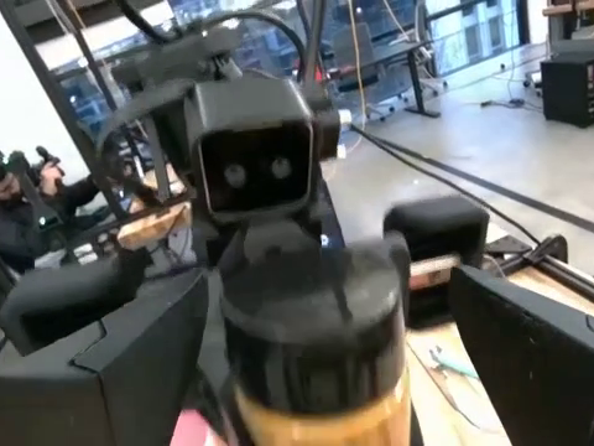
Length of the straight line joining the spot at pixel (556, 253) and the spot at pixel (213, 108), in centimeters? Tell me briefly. The distance is about 70 cm.
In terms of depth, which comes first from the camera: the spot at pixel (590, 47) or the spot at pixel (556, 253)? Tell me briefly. I'd say the spot at pixel (556, 253).
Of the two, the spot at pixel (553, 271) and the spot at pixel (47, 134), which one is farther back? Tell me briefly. It would be the spot at pixel (47, 134).
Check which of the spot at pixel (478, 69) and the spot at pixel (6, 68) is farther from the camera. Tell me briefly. Looks like the spot at pixel (478, 69).
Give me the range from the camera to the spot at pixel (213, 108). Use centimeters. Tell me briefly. It's 14 cm away.
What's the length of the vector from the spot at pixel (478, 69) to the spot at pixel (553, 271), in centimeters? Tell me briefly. Somewhere around 504 cm.
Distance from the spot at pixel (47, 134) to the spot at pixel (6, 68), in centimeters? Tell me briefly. Close to 58 cm.
